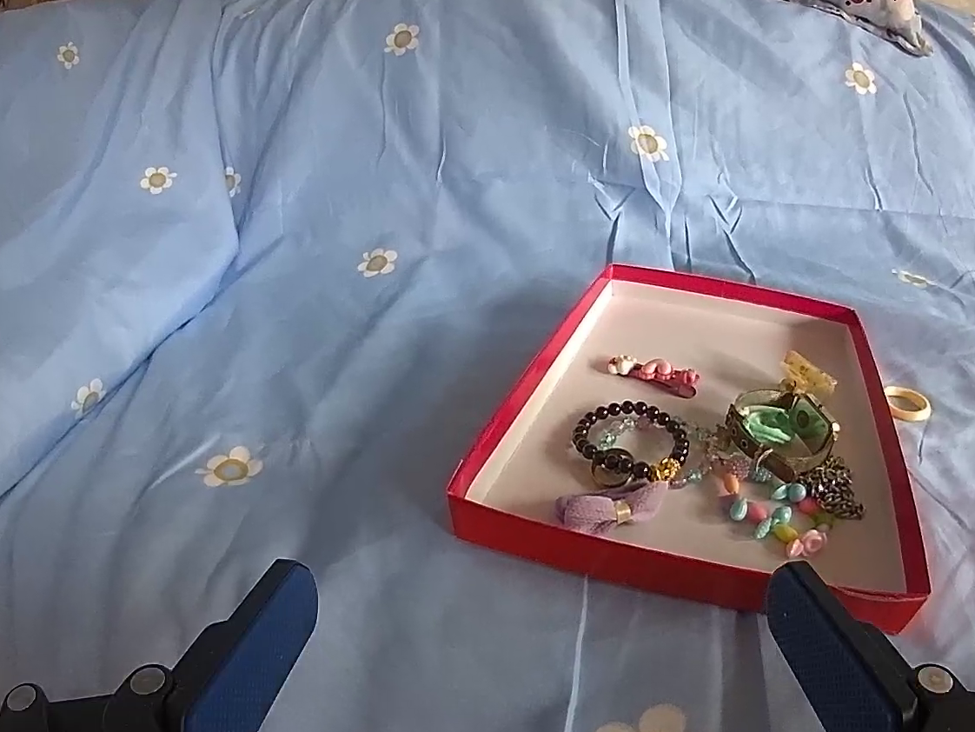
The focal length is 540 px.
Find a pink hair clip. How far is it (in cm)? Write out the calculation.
Position in the image: (656, 371)
Edges: (611, 358), (695, 386)
Apparent size = sqrt((695 - 611)^2 + (386 - 358)^2) = 89 px
True size: about 5.8 cm
Depth = focal length * true size / apparent size = 540 * 5.8 / 89 = 35.2 cm
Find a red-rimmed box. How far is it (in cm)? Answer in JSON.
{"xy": [733, 332], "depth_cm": 39.5}
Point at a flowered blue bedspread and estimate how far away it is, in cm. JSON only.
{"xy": [217, 265], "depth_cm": 57.7}
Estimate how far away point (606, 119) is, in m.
0.52
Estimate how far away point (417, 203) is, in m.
0.58
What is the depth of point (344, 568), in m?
0.24
